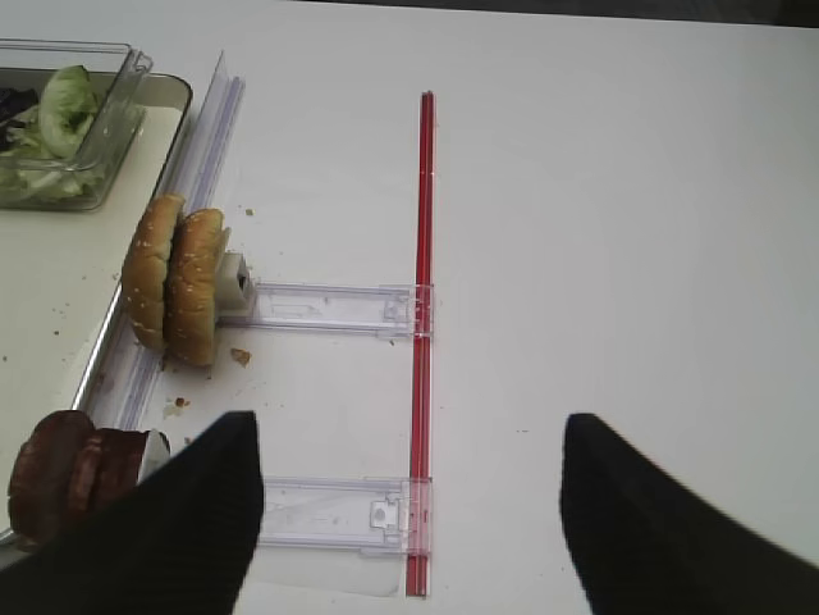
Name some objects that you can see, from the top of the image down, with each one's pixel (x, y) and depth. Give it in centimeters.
green lettuce: [68, 105]; 45.4 cm
clear plastic container: [31, 177]; 43.0 cm
clear plastic shelf divider: [196, 178]; 47.1 cm
brown bread bun: [145, 267]; 31.4 cm
metal tray: [59, 272]; 41.2 cm
clear plastic shelf divider: [393, 311]; 40.7 cm
brown bread bun: [191, 314]; 32.4 cm
brown bread bun: [42, 469]; 26.2 cm
clear plastic shelf divider: [366, 516]; 32.9 cm
red strip: [416, 583]; 31.1 cm

